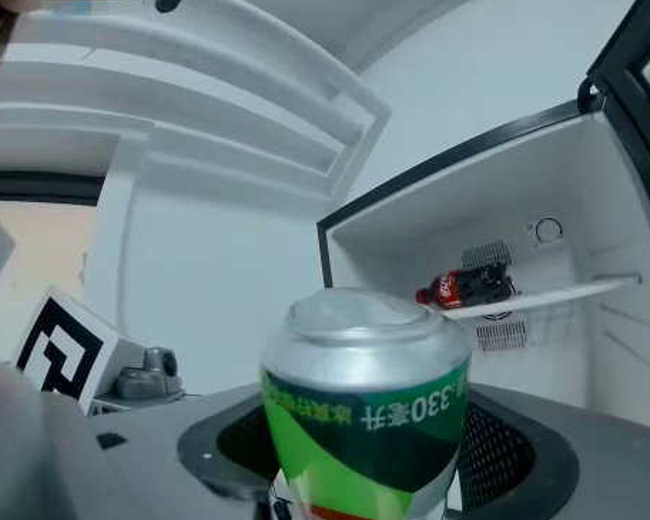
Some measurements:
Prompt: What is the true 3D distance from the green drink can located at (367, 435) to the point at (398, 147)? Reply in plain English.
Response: 102 cm or so.

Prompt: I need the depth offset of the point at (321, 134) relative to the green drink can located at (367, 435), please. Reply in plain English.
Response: Just about 113 cm.

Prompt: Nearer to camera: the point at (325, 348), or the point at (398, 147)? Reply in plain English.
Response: Should be the point at (325, 348).

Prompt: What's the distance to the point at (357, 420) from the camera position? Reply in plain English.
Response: The point at (357, 420) sits about 6 cm away.

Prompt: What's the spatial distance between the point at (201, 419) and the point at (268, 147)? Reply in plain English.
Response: Roughly 125 cm.

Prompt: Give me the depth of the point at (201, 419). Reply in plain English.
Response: Roughly 7 cm from the viewpoint.

